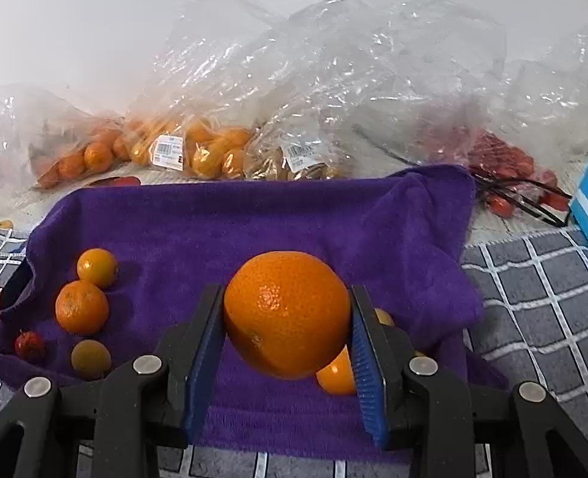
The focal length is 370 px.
Which has the larger depth value, the purple towel at pixel column 254, row 225 or point column 92, row 369? Answer: the purple towel at pixel column 254, row 225
What's the distance between point column 92, row 369 and the purple towel at pixel column 254, row 225 in centimetres? Answer: 18.1 cm
Who's closer to the camera, point column 241, row 307 or point column 403, row 289? Answer: point column 241, row 307
20 cm — is point column 403, row 155 closer than that to the camera? Write 1 for yes and 0 for no. Answer: 0
Taking depth into account, what's the distance between point column 241, row 307 and point column 63, row 334 in centimetres? Answer: 21.7 cm
Checking: how far is point column 14, row 308 from my camera right now in centimetres? Answer: 22.9 cm
distance from camera to point column 63, row 334 in centimetres? Answer: 23.9 cm
Say the depth of point column 375, row 160. (in centimetres) Answer: 35.0 cm
